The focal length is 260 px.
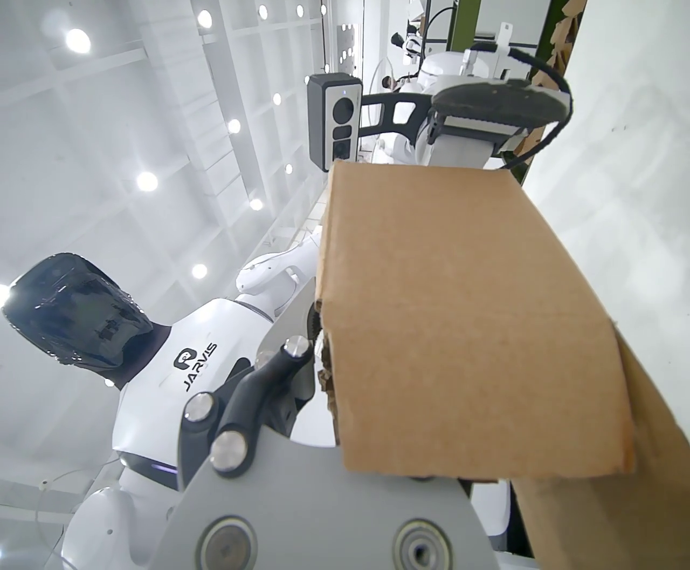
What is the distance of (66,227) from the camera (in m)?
2.94

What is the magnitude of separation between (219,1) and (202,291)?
4.87m

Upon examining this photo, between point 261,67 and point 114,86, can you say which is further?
point 261,67

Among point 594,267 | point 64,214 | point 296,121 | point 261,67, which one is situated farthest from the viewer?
point 296,121

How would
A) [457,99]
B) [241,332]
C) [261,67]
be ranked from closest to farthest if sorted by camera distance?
[457,99]
[241,332]
[261,67]

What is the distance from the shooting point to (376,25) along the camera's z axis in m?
5.18

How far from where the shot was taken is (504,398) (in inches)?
1.98

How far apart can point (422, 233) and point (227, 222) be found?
17.713ft

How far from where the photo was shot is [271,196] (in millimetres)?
5886

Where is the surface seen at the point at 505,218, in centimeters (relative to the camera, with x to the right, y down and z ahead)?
(5.8, -2.0, 8.3)

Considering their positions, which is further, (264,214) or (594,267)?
(264,214)

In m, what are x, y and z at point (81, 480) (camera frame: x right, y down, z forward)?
(-3.126, 2.522, 2.837)

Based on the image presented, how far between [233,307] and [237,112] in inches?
214.62

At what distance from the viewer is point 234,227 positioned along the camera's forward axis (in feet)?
16.91

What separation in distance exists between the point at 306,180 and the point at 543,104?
714.8 cm

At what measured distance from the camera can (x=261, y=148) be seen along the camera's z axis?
17.375 ft

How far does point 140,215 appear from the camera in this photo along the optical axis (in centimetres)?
379.1

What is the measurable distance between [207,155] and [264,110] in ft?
5.23

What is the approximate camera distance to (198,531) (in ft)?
0.15

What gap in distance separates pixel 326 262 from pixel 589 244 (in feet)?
1.31

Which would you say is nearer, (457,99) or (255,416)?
(255,416)

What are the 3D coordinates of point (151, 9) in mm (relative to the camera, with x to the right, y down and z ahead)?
(-2525, -3727, 3151)

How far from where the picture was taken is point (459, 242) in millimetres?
75
